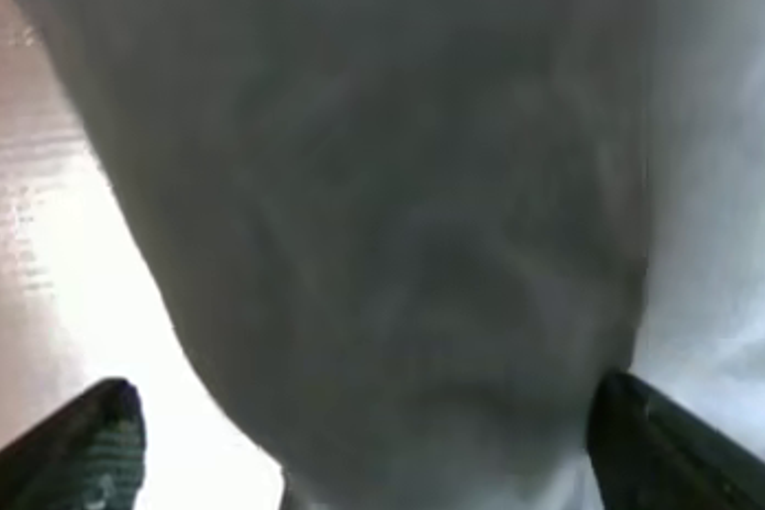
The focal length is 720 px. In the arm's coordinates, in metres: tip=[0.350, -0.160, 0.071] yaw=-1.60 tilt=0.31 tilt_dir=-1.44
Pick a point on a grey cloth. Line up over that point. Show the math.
Grey cloth: pixel (533, 40)
Going straight down, the gripper lands at: (266, 182)
Error right in the image ~ 0.065 m
Error up in the image ~ 0.028 m
Image right, in the arm's axes = (cos(yaw), sin(yaw)) = (cos(-1.60), sin(-1.60)) = (-0.029, -1.000)
Image up, in the arm's axes = (-sin(yaw), cos(yaw)) = (1.000, -0.029)
Move = error right * image right + error up * image up = 0.065 * (-0.029, -1.000) + 0.028 * (1.000, -0.029) = (0.026, -0.066) m
Goal = tip + move = (0.350, -0.160) + (0.026, -0.066) = (0.376, -0.226) m
Length of the move = sqrt(0.026**2 + (-0.066)**2) = 0.071 m
Lined up before the move (within 0.02 m)? 0.071 >= 0.02, so no
